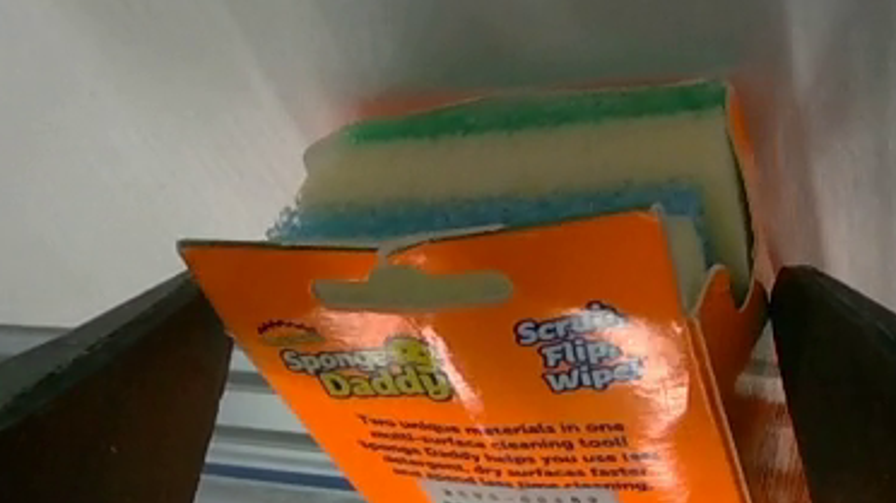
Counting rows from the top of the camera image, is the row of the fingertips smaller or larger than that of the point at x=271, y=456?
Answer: Smaller
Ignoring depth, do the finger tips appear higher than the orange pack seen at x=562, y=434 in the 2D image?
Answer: Yes
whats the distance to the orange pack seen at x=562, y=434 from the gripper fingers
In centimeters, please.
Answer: Approximately 2.7 centimeters
